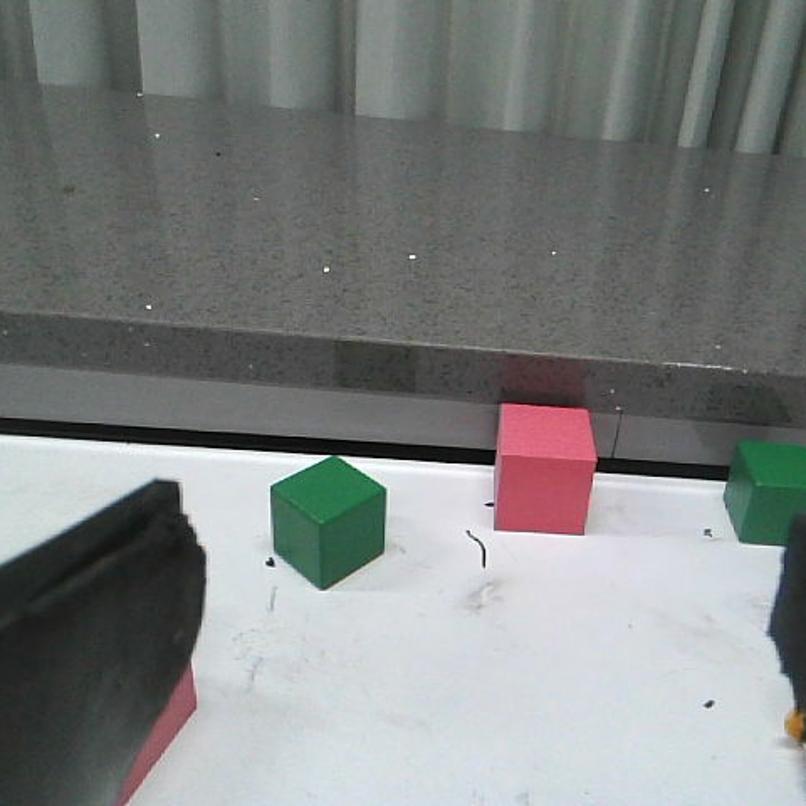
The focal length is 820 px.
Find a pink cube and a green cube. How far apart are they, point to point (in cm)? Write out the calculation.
Pink cube: at (543, 467), depth ≈ 50.2 cm
Green cube: at (776, 491), depth ≈ 51.9 cm
Gap in the image plane ≈ 14.8 cm
Depth gap = 51.9 - 50.2 = 1.7 cm
Straight-line distance = √(gap in the image plane² + depth gap²) = √(14.8² + 1.7²) = 14.9 cm
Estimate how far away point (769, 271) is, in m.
0.71
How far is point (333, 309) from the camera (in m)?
0.57
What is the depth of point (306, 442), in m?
0.59
